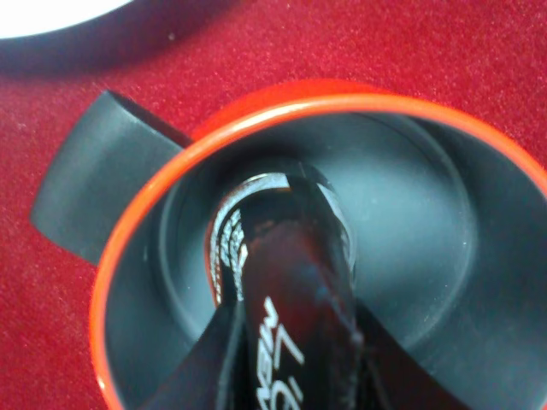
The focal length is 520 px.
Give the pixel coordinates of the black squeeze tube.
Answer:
[286,282]

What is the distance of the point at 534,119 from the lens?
0.20 m

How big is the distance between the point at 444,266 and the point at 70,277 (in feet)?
0.51

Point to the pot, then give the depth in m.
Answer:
(255, 115), 0.130 m

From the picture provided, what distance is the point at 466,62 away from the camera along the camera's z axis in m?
0.20

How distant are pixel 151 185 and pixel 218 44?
0.08 meters

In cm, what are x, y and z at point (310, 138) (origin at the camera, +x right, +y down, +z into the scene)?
(1.4, -2.6, 20.0)

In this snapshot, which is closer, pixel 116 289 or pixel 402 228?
pixel 116 289

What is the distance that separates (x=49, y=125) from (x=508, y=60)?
0.17m

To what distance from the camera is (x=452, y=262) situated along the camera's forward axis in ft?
0.72

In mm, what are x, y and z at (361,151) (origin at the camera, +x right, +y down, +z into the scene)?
(34, -21, 204)

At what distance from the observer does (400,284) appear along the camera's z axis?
0.735 ft

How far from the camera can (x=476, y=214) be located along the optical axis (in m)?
0.21

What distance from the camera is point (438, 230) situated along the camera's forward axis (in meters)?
0.22

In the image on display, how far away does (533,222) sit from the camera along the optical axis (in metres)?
0.16

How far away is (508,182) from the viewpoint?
0.531 feet

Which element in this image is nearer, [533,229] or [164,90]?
[533,229]

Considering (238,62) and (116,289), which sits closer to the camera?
(116,289)

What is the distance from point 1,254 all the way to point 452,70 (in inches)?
7.53
